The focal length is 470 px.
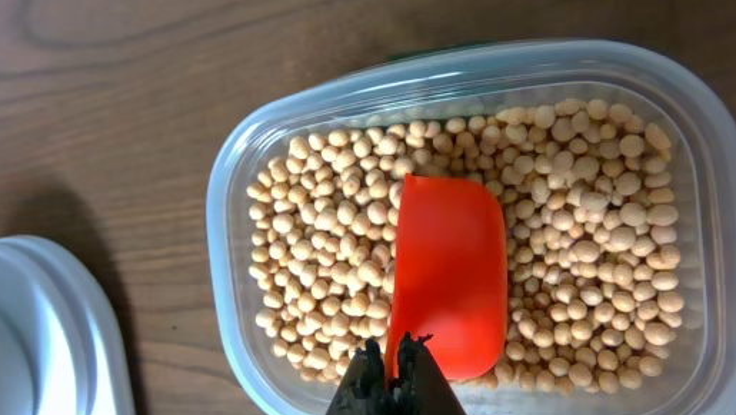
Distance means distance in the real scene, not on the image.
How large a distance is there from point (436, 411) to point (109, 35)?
0.297 metres

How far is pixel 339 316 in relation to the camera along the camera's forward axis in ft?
0.543

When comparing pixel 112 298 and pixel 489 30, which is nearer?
pixel 489 30

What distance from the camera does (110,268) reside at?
29.0 centimetres

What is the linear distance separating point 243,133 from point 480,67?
0.079 m

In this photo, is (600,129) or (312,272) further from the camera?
(312,272)

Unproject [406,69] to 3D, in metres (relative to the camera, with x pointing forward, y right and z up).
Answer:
(0.137, 0.011, 0.040)

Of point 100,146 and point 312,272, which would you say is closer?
point 312,272

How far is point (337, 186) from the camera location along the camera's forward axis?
0.167 metres

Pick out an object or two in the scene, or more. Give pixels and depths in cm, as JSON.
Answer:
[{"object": "tub", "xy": [726, 252], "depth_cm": 11.3}, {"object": "scoop", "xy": [453, 271], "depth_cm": 12.1}]

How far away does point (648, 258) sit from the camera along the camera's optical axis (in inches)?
5.34

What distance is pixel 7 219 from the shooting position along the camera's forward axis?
32.7cm

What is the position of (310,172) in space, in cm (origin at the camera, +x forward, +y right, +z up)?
(16.8, -2.0, 1.3)

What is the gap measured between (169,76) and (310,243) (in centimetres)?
15.7

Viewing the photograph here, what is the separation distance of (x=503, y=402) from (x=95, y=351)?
233mm

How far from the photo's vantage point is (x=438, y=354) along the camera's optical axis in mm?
118

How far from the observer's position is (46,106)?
303 mm

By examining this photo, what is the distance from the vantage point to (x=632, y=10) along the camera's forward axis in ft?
0.568
